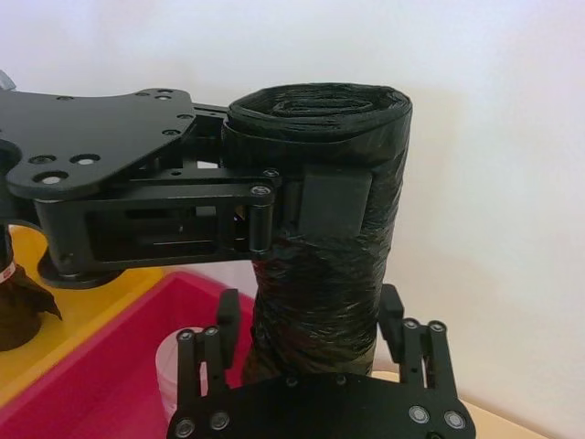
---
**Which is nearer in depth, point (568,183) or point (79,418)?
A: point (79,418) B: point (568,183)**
B: point (568,183)

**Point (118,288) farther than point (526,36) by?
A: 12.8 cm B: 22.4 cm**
B: 22.4 cm

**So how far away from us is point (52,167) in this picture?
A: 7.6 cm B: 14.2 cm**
A: 7.6 cm

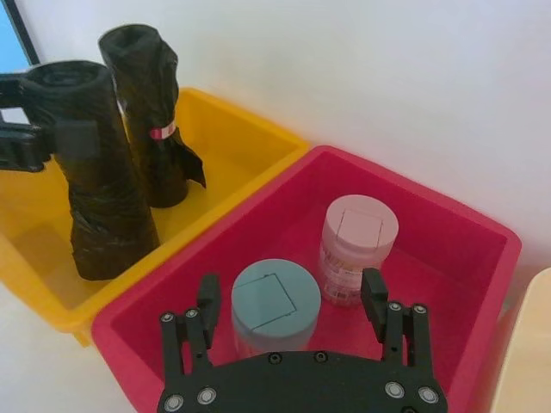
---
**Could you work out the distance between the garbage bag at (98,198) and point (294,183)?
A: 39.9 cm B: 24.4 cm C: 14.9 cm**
C: 14.9 cm

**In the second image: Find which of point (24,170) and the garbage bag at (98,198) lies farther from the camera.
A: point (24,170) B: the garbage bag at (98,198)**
B: the garbage bag at (98,198)

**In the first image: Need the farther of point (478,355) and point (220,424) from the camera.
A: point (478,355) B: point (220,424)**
A: point (478,355)

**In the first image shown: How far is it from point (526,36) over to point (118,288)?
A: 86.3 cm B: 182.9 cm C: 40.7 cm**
C: 40.7 cm

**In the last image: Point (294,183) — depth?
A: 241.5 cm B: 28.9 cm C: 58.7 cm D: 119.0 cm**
B: 28.9 cm

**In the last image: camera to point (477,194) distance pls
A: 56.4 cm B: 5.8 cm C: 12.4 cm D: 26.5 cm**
D: 26.5 cm

